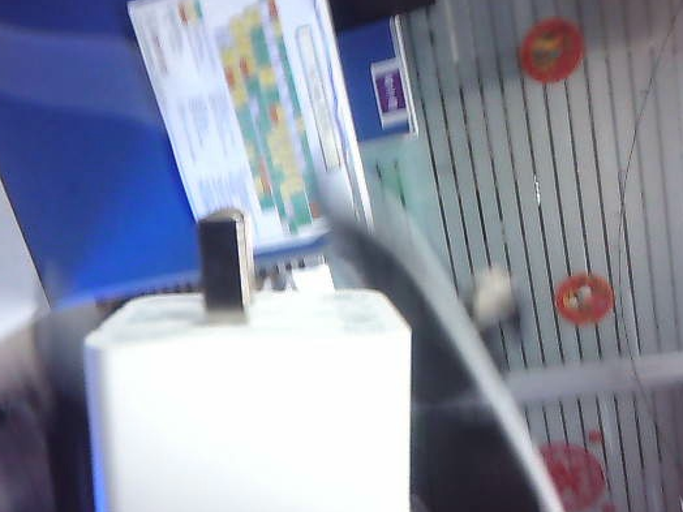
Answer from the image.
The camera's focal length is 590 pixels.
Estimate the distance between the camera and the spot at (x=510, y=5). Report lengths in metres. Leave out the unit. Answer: 1.53
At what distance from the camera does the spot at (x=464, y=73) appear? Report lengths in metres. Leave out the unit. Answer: 1.58
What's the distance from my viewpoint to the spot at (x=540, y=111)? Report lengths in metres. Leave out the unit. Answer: 1.56
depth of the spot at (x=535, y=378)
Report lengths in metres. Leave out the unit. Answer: 1.68
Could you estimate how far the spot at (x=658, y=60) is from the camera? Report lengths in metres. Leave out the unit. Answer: 1.50
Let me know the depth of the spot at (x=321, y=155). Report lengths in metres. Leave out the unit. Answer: 0.63
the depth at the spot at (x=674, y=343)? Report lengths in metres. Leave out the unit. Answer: 1.59
